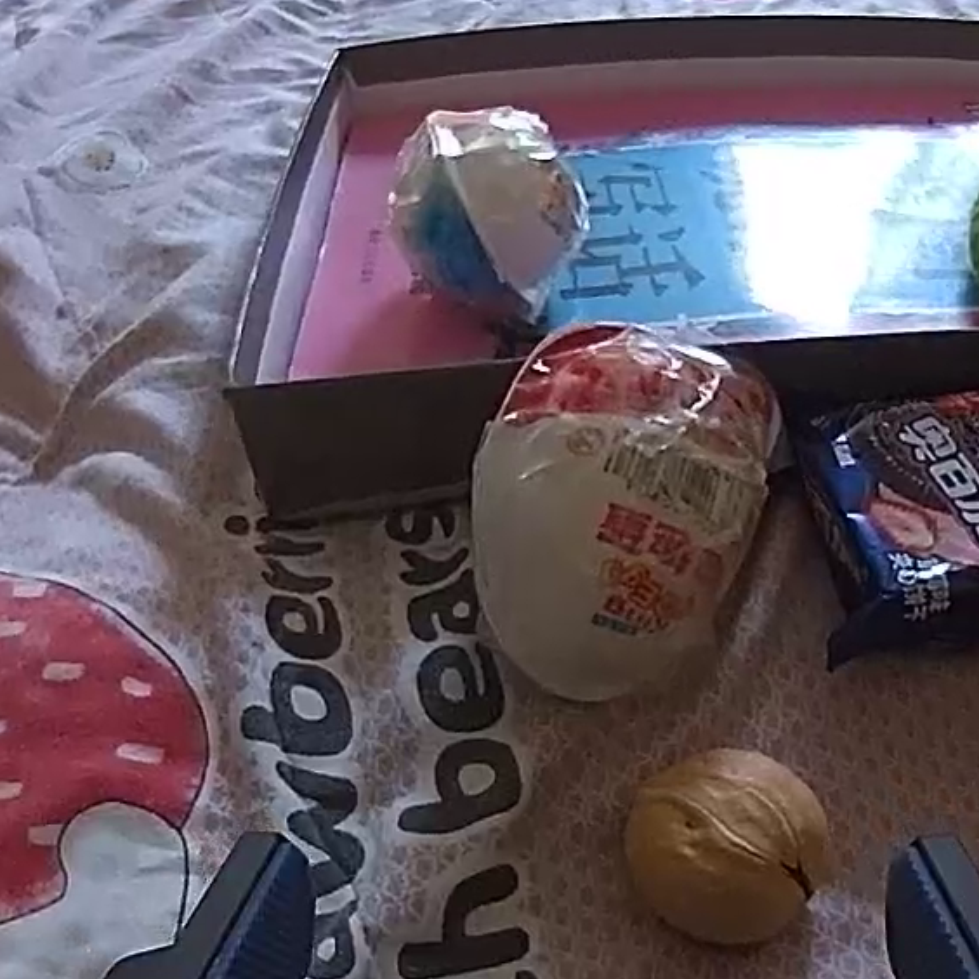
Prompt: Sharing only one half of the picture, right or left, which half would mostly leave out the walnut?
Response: left

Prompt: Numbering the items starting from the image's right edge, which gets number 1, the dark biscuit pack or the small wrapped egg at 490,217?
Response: the dark biscuit pack

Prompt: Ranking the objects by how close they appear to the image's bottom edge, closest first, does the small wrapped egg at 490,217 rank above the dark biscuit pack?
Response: no

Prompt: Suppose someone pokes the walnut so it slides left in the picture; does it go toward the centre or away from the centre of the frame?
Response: toward the centre

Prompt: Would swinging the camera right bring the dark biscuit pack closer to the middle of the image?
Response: yes

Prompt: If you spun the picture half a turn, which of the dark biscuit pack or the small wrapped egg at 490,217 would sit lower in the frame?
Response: the small wrapped egg

